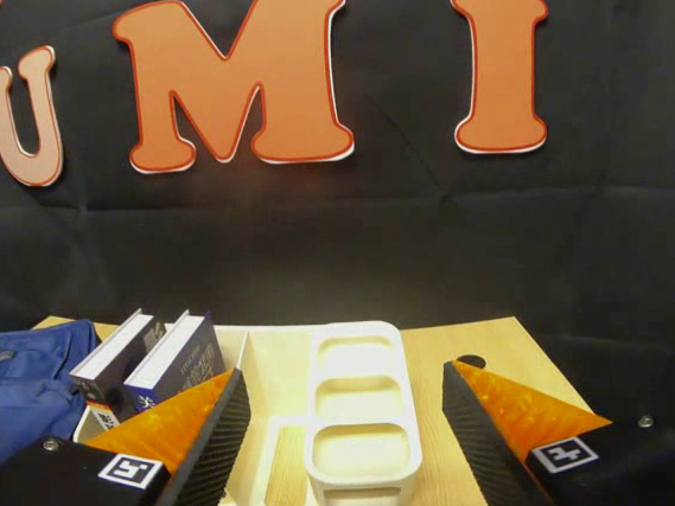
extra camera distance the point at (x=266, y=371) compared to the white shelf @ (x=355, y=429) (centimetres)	15
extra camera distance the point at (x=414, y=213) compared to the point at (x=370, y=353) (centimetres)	18
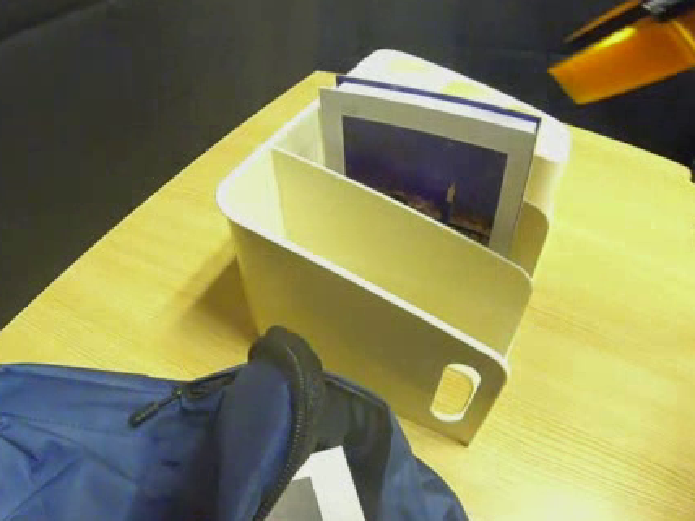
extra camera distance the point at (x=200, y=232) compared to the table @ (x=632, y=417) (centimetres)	17
